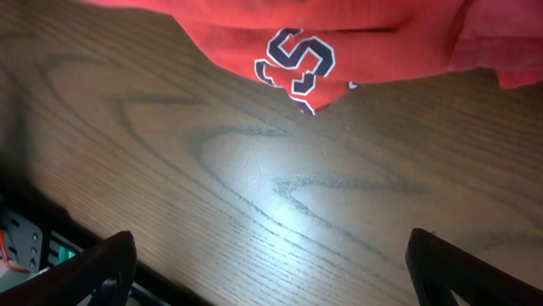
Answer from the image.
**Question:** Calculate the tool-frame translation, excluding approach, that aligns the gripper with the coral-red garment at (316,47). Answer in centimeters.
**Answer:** You'd move 3.0 centimeters to the right and 5.9 centimeters up.

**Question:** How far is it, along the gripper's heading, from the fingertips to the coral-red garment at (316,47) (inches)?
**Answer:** Approximately 4.7 inches.

